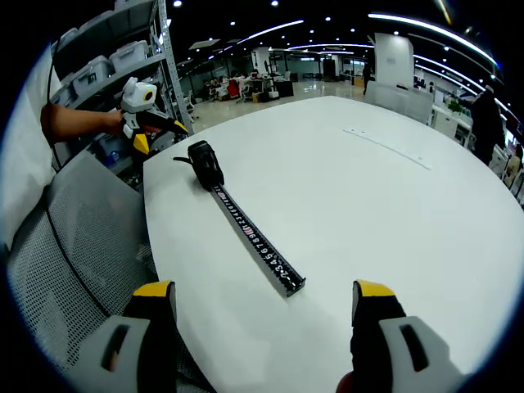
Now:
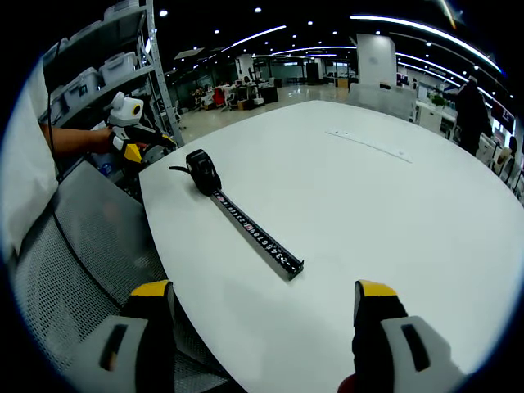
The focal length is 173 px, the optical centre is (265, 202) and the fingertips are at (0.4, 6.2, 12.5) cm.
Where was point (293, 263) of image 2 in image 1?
[293, 278]
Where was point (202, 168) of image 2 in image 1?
[203, 161]
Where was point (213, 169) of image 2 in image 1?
[215, 163]
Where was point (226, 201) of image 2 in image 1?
[227, 198]
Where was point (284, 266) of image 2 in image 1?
[283, 281]
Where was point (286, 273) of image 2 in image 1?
[285, 289]
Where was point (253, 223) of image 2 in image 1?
[254, 226]
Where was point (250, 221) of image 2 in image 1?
[251, 224]
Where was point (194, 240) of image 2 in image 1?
[189, 239]
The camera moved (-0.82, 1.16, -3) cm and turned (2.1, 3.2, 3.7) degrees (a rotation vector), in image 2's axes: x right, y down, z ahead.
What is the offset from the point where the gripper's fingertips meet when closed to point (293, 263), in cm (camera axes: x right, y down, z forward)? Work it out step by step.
In image 1: (293, 278)
Lens distortion: too large to triangulate
Estimated depth ≈ 20.0 cm
Right of the camera ≈ 3.4 cm
Down from the camera ≈ 7.5 cm
From the fingertips = (right, down, depth) − fingertips = (3.4, 7.5, 20.0) − (0.4, 6.2, 12.5) = (3.0, 1.3, 7.5) cm
Would closing now pinch that exact spot? no
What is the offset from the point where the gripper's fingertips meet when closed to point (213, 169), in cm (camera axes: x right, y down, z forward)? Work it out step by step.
In image 1: (215, 163)
Lens distortion: small
Corrected for the turn = (215, 163) rotated by (-2.1, -3.2, -3.7) degrees = (203, 173)
Shift in x = 203 − 213 = -10 px
Pixels from centre = 203 − 265 = -62 px
Depth = (focal length × move right − pixels from centre × move ahead) / shift = (173 × (-0.82) − (-62) × (-3)) / (-10) = (-141.86 − 186) / (-10) = -327.86 / (-10) = 32.8 cm
Right of the camera ≈ -10.3 cm
Down from the camera ≈ -6.4 cm
From the fingertips = (right, down, depth) − fingertips = (-10.3, -6.4, 32.8) − (0.4, 6.2, 12.5) = (-10.7, -12.6, 20.3) cm
Would closing now pinch that exact spot? no
